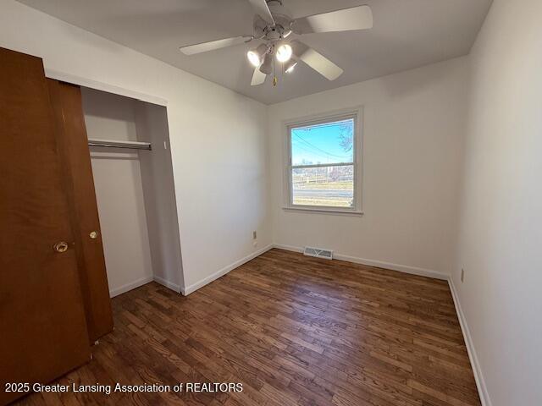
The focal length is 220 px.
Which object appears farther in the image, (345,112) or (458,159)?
(345,112)

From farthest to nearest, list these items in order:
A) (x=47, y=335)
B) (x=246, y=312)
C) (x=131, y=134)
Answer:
1. (x=131, y=134)
2. (x=246, y=312)
3. (x=47, y=335)

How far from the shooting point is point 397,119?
2729 mm

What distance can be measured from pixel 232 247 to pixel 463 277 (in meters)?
2.62

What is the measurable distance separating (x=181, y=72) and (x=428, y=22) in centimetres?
237

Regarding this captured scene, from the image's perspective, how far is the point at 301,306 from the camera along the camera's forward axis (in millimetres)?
2264

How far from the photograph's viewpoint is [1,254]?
1.26 m

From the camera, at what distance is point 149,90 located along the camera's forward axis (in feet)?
7.11

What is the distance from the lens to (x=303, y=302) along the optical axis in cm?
233

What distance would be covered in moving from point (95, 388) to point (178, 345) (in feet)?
1.77

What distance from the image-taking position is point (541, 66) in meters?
0.88

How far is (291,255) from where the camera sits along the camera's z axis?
3629mm

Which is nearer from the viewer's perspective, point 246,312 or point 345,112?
point 246,312

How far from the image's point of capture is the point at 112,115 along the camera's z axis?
243 centimetres

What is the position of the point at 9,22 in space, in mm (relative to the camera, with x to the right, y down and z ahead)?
(-1694, -1172, 1398)

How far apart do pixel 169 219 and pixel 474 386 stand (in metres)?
2.92

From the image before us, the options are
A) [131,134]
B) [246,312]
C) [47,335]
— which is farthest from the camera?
[131,134]

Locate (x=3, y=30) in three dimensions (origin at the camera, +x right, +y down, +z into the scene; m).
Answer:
(-1.71, -1.11, 1.38)

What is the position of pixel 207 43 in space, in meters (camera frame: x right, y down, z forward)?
(-0.43, -1.09, 1.48)

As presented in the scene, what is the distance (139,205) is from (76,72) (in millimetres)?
1477

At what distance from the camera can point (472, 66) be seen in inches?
81.8

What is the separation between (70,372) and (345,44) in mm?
3479
